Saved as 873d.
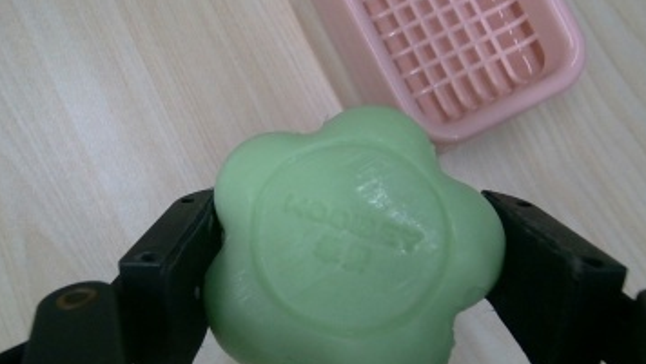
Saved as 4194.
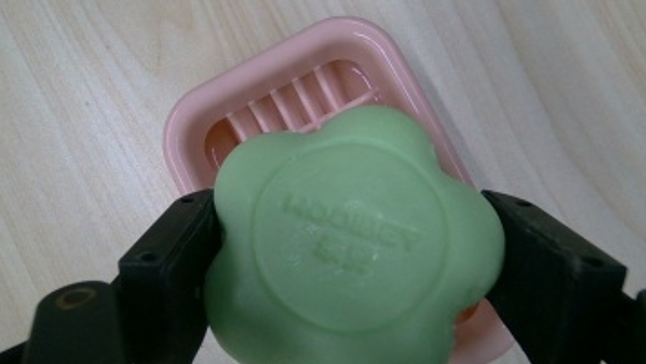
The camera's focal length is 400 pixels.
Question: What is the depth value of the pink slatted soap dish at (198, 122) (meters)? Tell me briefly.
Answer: About 0.131 metres from the camera.

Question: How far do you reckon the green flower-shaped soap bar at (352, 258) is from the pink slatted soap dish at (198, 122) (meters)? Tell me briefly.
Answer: Around 0.082 metres, point to point.

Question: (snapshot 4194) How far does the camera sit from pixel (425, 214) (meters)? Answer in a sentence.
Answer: I'd say 0.072 metres.

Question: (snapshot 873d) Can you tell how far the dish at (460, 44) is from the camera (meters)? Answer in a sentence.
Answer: It's 0.180 metres away.

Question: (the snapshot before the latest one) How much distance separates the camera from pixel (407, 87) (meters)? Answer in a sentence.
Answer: The depth is 0.158 metres.

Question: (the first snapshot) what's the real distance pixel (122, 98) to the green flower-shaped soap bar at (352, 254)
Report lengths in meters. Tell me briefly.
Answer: Straight line: 0.154 metres.

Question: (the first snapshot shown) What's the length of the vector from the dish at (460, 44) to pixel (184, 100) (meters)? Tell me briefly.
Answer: Best guess: 0.128 metres.

